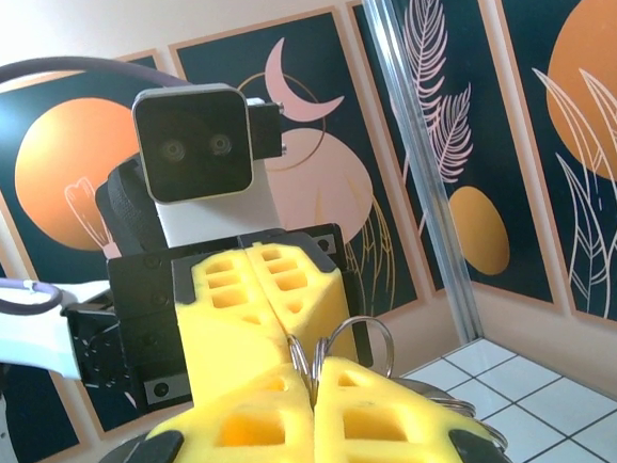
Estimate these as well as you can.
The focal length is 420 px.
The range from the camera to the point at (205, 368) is 112mm.
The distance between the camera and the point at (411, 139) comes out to 852mm.
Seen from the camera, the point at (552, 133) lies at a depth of 570mm.
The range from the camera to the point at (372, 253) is 868mm.
